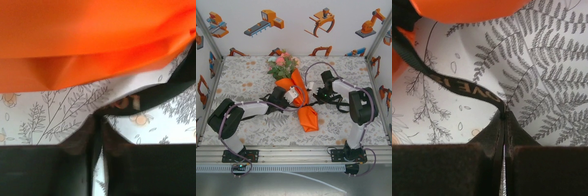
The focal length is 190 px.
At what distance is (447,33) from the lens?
0.430 ft

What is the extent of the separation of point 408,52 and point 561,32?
94mm

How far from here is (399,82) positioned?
6.10 inches

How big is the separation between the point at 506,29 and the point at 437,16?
0.049 m

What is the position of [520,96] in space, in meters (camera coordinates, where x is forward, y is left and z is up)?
(0.143, -0.023, 0.001)

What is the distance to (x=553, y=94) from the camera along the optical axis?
138 mm

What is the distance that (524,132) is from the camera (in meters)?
0.097

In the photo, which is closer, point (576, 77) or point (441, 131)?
point (576, 77)

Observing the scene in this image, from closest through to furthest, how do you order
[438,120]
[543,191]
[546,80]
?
[543,191], [546,80], [438,120]

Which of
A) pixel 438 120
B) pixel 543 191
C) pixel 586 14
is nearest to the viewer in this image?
pixel 543 191

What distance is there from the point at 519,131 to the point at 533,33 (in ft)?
0.214

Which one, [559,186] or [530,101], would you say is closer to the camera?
[559,186]

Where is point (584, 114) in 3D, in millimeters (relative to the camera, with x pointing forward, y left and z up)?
(141, -72, -13)

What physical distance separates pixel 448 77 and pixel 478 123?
1.86 inches

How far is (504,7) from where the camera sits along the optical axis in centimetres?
8.9

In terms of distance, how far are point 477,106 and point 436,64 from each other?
1.72 inches

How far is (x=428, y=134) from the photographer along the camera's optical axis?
0.573 feet

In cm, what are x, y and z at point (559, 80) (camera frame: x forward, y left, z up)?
(13.2, -5.0, 1.2)

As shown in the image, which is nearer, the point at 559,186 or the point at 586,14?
the point at 559,186

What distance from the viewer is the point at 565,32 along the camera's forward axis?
11.7 cm

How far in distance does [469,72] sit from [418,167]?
0.366 feet

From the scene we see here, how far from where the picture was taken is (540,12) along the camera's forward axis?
0.377 feet

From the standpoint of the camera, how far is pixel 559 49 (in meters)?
0.123
